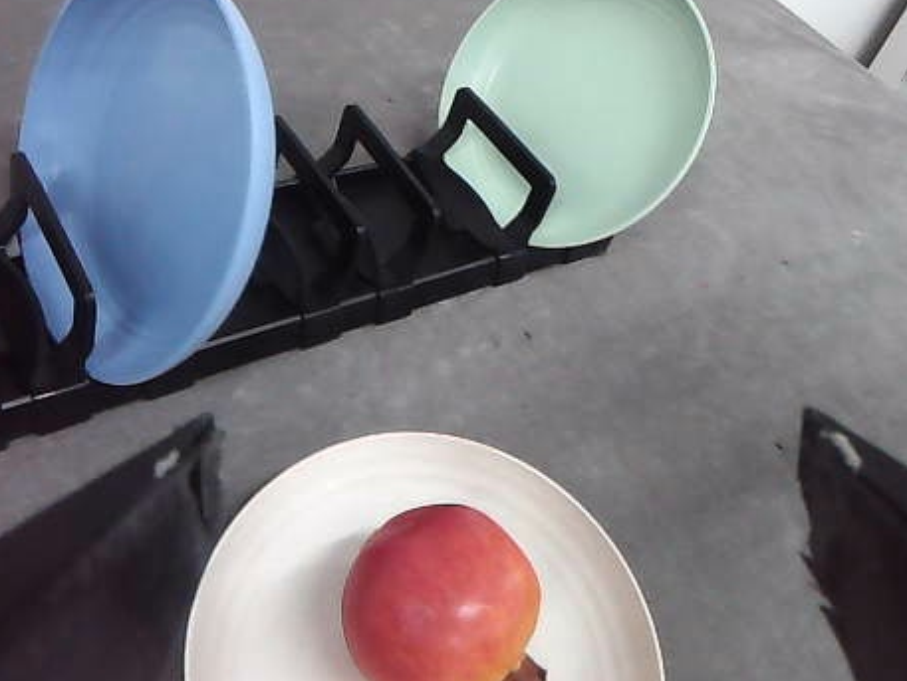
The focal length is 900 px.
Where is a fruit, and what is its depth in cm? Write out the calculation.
Pixel: (439, 606)
Edge pixels: (341, 607), (538, 598)
Span in the image = √((538 − 341)² + (607 − 598)²) = 197 px
Real span ≈ 8.0 cm
Distance from the camera = focal length × real span ÷ span in the image = 900 × 8.0 ÷ 197 = 36.5 cm
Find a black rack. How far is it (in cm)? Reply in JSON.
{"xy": [399, 245], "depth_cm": 54.9}
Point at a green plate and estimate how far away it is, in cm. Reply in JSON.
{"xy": [590, 56], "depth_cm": 62.2}
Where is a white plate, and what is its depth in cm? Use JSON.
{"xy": [262, 632], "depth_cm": 37.9}
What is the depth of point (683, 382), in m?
0.573
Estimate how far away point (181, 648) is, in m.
0.365
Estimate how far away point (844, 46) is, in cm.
165.3
